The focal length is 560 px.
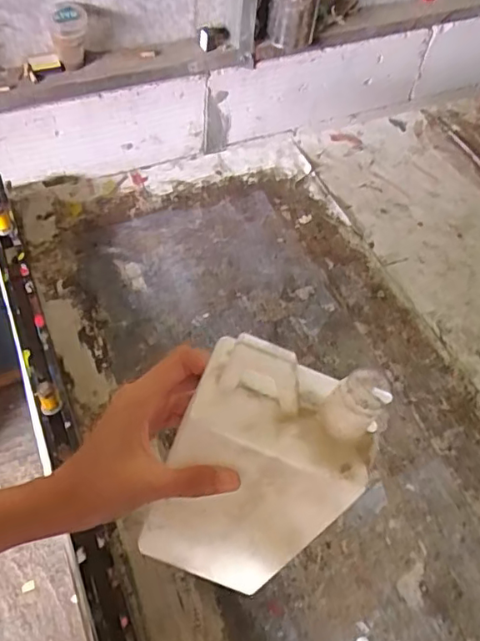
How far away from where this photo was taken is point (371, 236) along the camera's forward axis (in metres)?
0.66

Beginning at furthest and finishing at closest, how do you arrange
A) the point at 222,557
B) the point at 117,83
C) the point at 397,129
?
the point at 117,83, the point at 397,129, the point at 222,557

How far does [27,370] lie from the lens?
487 mm

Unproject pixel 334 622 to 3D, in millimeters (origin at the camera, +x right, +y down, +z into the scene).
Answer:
(72, 230, 429)

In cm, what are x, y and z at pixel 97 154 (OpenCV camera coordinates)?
(-30.7, -35.6, 119.2)

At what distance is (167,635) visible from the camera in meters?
0.41

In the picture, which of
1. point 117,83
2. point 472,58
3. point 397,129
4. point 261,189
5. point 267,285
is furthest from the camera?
point 472,58

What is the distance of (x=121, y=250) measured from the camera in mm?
611

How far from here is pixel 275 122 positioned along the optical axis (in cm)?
134.0

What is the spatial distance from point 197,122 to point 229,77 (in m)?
0.12

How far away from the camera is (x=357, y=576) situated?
44.8 centimetres

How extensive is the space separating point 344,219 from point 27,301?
1.226 ft

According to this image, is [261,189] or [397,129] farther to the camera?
[397,129]

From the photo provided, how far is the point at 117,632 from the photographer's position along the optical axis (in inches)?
14.99

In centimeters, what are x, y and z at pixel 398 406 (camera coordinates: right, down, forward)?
(15.0, 8.1, 52.6)

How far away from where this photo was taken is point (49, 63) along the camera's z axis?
3.343ft

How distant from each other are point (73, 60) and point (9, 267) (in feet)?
2.12

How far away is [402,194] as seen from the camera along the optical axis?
714 millimetres

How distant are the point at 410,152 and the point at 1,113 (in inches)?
28.70

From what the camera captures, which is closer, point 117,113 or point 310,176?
point 310,176

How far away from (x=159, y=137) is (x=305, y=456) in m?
1.09

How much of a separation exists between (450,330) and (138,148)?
87.2 centimetres

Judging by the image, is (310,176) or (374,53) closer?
(310,176)
